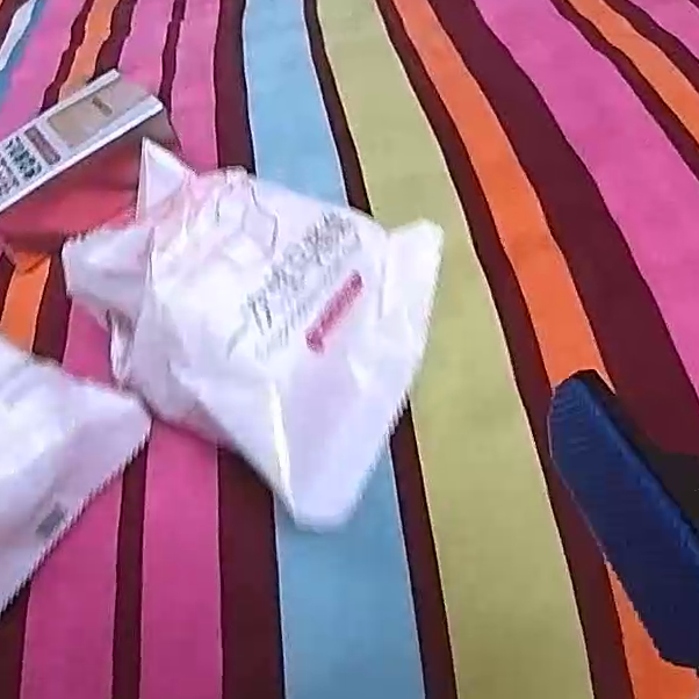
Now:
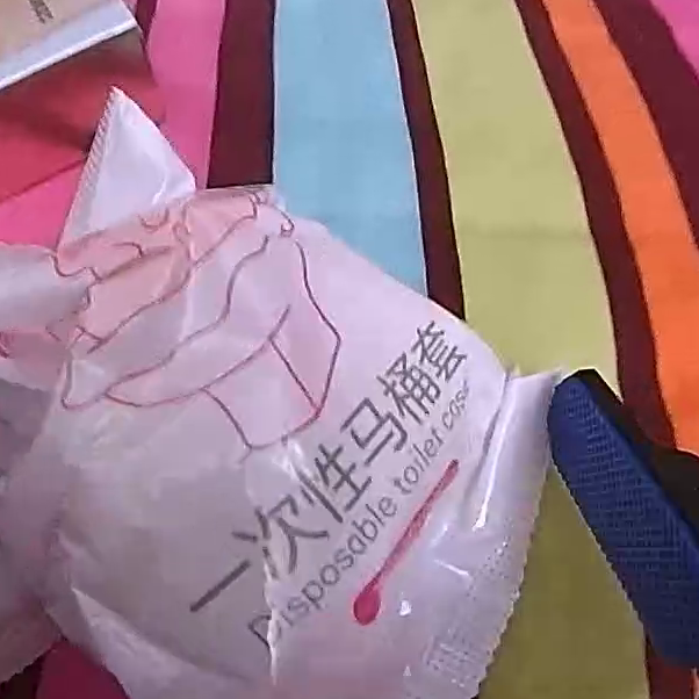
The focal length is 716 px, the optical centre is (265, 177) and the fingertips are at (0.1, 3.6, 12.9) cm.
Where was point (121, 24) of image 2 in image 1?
[155, 108]
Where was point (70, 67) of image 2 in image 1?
[127, 141]
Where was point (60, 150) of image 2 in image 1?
[120, 195]
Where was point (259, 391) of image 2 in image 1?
[240, 247]
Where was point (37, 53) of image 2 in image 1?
[107, 131]
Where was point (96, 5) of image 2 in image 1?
[137, 101]
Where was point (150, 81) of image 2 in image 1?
[176, 145]
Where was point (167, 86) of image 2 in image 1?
[187, 147]
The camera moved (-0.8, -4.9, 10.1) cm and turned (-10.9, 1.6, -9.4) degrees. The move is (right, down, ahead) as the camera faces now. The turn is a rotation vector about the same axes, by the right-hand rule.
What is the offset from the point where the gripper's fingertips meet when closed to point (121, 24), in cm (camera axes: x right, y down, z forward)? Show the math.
Match in image 1: (155, 108)
Lens distortion: small
With the camera's turn undone = (155, 108) rotated by (10.9, -1.6, 9.4) degrees = (154, -54)
Shift in y = -54 − 24 = -78 px
Pixels from centre = -54 − 177 = -231 px
Depth = (focal length × move down − pixels from centre × move ahead) ÷ shift = (716 × (-4.9) − (-231) × 10.1) ÷ (-78) = (-3508.4 − (-2333.1)) ÷ (-78) = -1175.3 ÷ (-78) = 15.1 cm
Right of the camera = (x − centre x) × depth ÷ focal length = (121 − 265) × 15.1 ÷ 716 = -3.0 cm
Down from the camera = (y − centre y) × depth ÷ focal length = (24 − 177) × 15.1 ÷ 716 = -3.2 cm
Offset = (right, down, depth) − fingertips = (-3.0, -3.2, 15.1) − (0.1, 3.6, 12.9) = (-3.1, -6.8, 2.2) cm
Between the fingers? no
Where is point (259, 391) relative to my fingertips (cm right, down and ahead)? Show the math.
Match in image 1: (240, 247)
Lens distortion: small
With the camera's turn undone = (240, 247) rotated by (10.9, -1.6, 9.4) degrees = (220, 104)
Shift in y = 104 − 391 = -287 px
Pixels from centre = 104 − 177 = -73 px
Depth = (focal length × move down − pixels from centre × move ahead) ÷ shift = (716 × (-4.9) − (-73) × 10.1) ÷ (-287) = (-3508.4 − (-737.3)) ÷ (-287) = -2771.1 ÷ (-287) = 9.7 cm
Right of the camera = (x − centre x) × depth ÷ focal length = (259 − 265) × 9.7 ÷ 716 = -0.1 cm
Down from the camera = (y − centre y) × depth ÷ focal length = (391 − 177) × 9.7 ÷ 716 = 2.9 cm
Offset = (right, down, depth) − fingertips = (-0.1, 2.9, 9.7) − (0.1, 3.6, 12.9) = (-0.2, -0.7, -3.2) cm
Between the fingers? maybe
